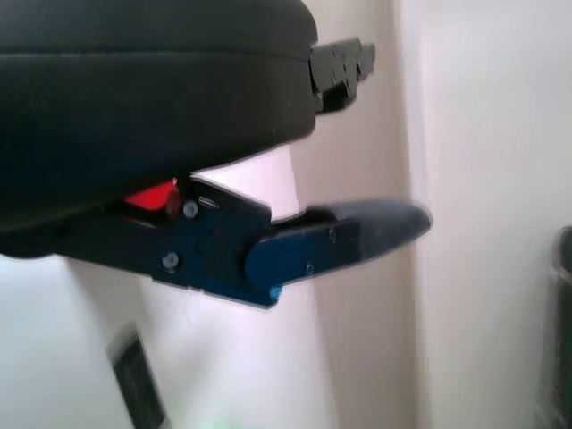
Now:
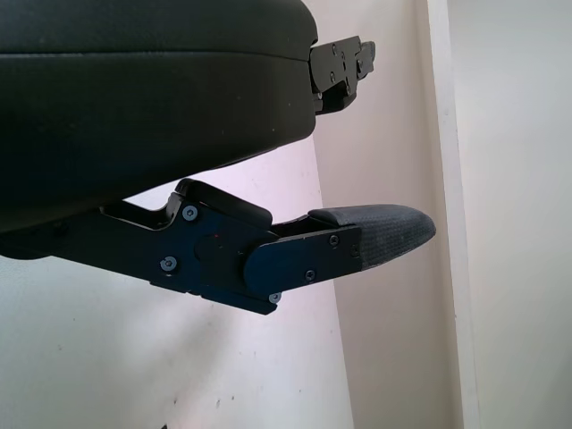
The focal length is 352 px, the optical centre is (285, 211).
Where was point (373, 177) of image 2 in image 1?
[338, 137]
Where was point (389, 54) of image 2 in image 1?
[343, 15]
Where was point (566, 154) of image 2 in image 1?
[514, 100]
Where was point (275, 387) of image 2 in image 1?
[257, 335]
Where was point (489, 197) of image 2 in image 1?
[449, 148]
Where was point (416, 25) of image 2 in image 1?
out of view
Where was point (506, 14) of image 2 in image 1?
out of view
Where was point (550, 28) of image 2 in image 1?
out of view
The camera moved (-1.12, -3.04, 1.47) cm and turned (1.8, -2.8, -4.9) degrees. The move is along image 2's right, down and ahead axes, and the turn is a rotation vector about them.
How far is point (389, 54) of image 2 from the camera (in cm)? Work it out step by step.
Same point in image 1: (343, 15)
Lens distortion: small
Without the rotation = (343, 15) rotated by (-1.8, 2.8, 4.9) degrees = (376, 34)
Disparity in y = 34 - 54 = -20 px
Pixels from centre = 34 - 211 = -177 px
Depth = (focal length * move down - pixels from centre * move ahead) / disparity = (352 * (-3.04) - (-177) * 1.47) / (-20) = (-1070.08 - (-260.19)) / (-20) = -809.89 / (-20) = 40.5 cm
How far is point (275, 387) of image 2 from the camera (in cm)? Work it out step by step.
Same point in image 1: (257, 335)
Lens distortion: small
Without the rotation = (257, 335) rotated by (-1.8, 2.8, 4.9) degrees = (263, 345)
Disparity in y = 345 - 387 = -42 px
Pixels from centre = 345 - 211 = 134 px
Depth = (focal length * move down - pixels from centre * move ahead) / disparity = (352 * (-3.04) - 134 * 1.47) / (-42) = (-1070.08 - 196.98) / (-42) = -1267.06 / (-42) = 30.2 cm
